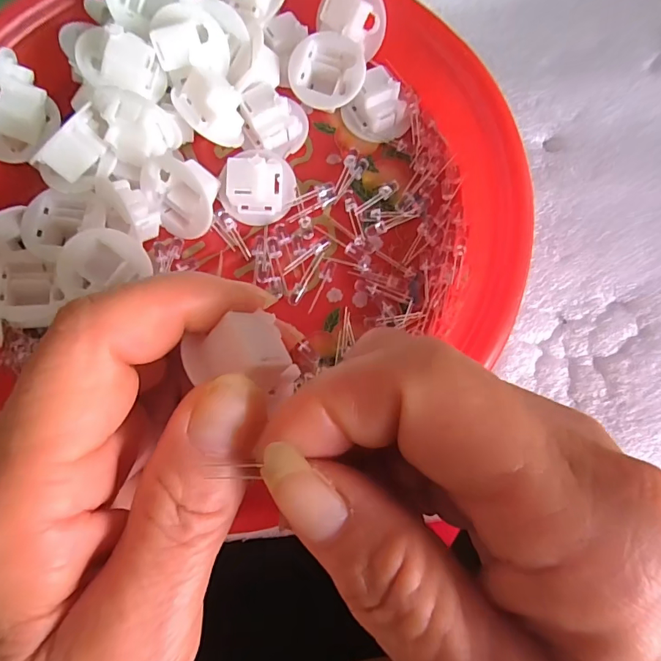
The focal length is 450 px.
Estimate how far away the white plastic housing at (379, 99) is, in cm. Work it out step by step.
Edge pixels: (399, 82), (360, 139)
Real size: about 3.1 cm
Size in pixels = sqrt((399 - 360)^2 + (139 - 82)^2) = 69 px
Distance from the camera = focal length * real size / size in pixels = 450 * 3.1 / 69 = 20.2 cm
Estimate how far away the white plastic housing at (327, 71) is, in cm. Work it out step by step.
Edge pixels: (327, 31), (327, 111)
Real size: about 3.6 cm
Size in pixels = 111 - 31 = 80 px
Distance from the camera = focal length * real size / size in pixels = 450 * 3.6 / 80 = 20.2 cm
